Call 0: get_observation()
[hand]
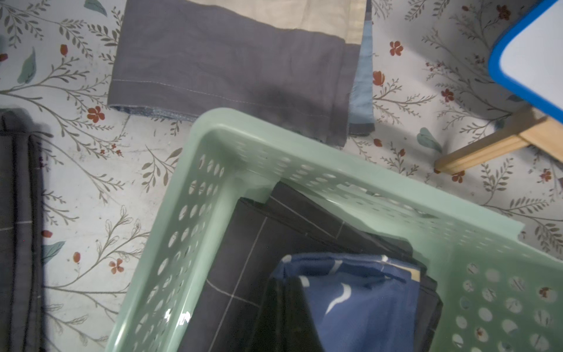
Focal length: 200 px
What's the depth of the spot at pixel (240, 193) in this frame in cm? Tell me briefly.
Roughly 18.8 centimeters from the viewpoint.
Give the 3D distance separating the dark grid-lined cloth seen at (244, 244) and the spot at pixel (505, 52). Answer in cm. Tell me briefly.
Close to 21.0 centimeters.
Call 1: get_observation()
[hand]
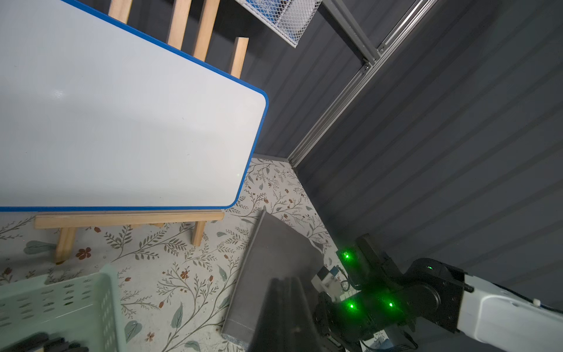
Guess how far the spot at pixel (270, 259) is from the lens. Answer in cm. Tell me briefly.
Estimated at 45.9 centimeters.
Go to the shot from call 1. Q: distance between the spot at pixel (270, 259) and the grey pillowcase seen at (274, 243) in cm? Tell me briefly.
About 4.3 centimeters apart.
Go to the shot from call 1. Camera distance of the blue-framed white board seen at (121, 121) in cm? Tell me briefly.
About 23.3 centimeters from the camera.
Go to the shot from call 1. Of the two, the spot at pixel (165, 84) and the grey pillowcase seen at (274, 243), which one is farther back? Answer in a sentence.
The grey pillowcase seen at (274, 243) lies farther out.
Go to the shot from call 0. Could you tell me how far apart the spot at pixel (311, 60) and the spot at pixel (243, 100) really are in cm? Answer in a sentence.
That's roughly 7.4 centimeters.
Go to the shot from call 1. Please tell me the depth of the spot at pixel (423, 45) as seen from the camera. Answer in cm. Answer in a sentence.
It's 56.4 centimeters away.
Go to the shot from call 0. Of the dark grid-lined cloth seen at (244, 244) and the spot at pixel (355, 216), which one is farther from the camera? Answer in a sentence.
It would be the spot at pixel (355, 216).
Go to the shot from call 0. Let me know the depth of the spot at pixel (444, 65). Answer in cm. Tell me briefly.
Approximately 21.9 centimeters.
